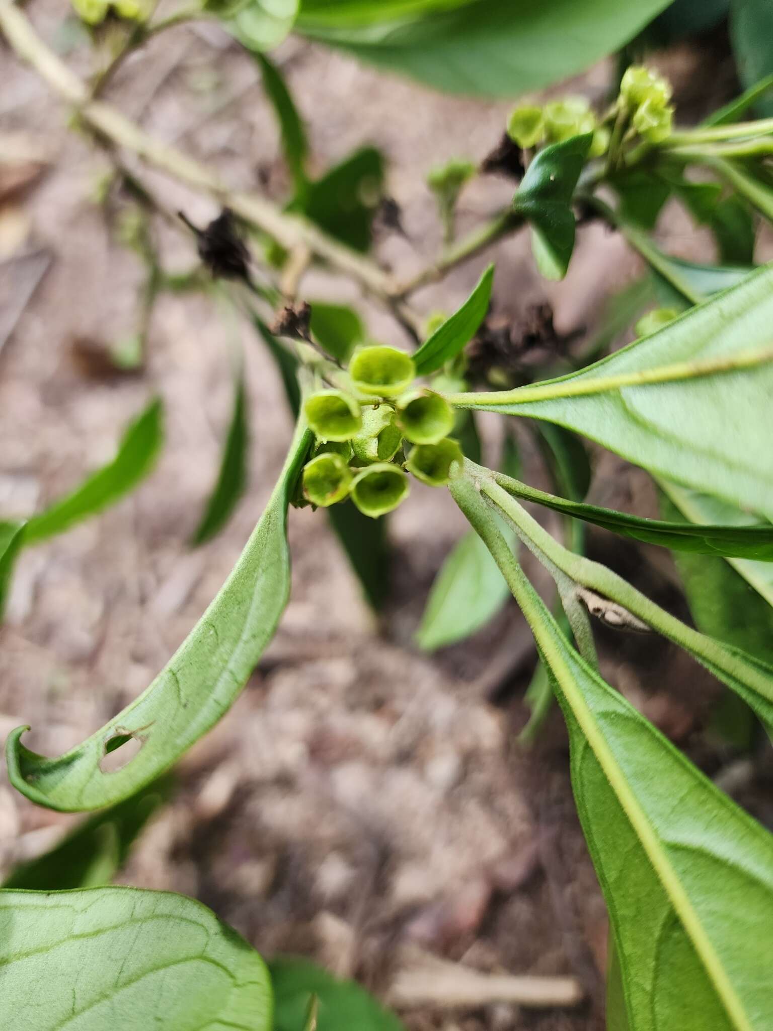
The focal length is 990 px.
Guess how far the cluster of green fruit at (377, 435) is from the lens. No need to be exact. about 93 mm
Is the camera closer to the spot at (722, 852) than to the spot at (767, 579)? yes
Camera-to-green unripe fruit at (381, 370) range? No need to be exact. about 90 mm
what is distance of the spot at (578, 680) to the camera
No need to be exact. about 97 mm
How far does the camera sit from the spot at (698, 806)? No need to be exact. about 92 mm
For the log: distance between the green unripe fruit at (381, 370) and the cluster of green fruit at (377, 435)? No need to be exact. about 6 mm
